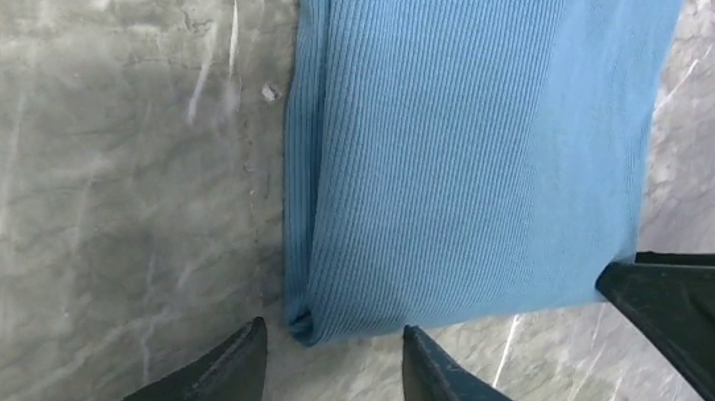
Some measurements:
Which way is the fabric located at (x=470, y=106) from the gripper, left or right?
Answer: right
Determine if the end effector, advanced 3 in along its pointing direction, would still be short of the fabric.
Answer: no
